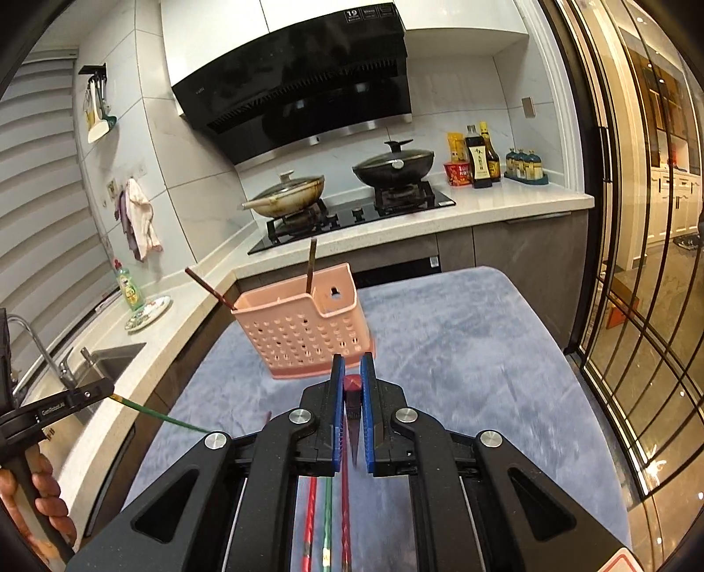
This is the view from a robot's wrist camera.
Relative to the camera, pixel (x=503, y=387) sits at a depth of 29.5 centimeters.
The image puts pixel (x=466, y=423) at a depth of 27.3 centimeters.
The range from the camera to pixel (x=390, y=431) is 7.1 centimeters.
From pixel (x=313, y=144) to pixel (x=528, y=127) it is 101.5 centimeters.
